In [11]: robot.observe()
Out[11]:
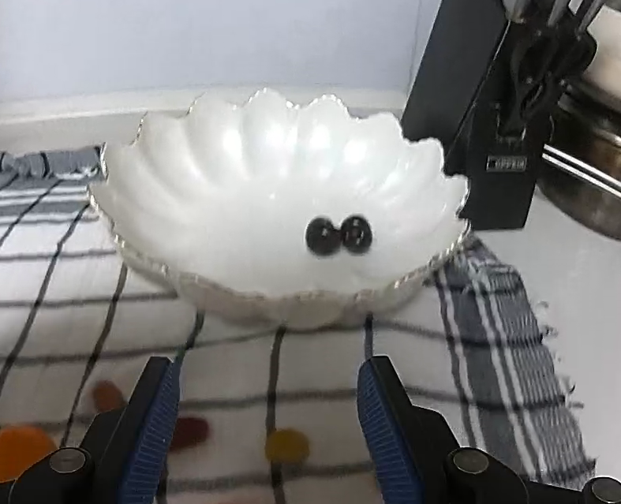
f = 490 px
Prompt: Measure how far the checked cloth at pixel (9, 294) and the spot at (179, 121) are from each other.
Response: 21.6 cm.

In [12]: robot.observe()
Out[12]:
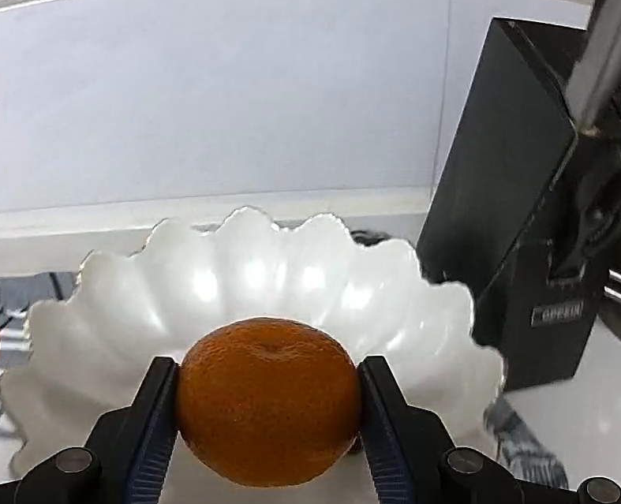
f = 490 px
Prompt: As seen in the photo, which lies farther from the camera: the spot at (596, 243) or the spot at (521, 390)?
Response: The spot at (521, 390).

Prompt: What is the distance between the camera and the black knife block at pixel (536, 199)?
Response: 23.1 cm.

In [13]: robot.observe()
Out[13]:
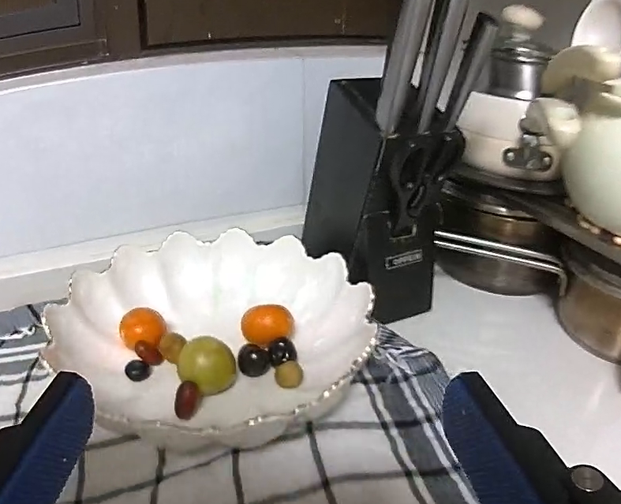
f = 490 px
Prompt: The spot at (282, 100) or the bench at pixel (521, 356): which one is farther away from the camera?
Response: The spot at (282, 100).

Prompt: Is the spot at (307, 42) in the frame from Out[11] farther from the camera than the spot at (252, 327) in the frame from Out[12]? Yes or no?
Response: Yes.

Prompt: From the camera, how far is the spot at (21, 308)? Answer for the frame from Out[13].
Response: 47.6 cm.

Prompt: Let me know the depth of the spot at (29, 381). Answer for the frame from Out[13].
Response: 38.6 cm.

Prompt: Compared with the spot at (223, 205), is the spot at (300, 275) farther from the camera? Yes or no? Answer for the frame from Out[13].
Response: No.

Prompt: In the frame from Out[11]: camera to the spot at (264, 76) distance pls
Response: 50.2 cm.

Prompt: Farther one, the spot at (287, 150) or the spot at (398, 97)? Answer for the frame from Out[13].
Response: The spot at (287, 150).

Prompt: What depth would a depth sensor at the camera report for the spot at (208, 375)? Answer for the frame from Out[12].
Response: 10.5 cm.

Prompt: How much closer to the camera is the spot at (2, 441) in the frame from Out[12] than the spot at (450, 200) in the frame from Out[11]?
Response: 9.9 cm.

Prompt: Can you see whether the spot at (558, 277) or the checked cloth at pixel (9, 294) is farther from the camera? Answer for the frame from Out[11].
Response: The spot at (558, 277).

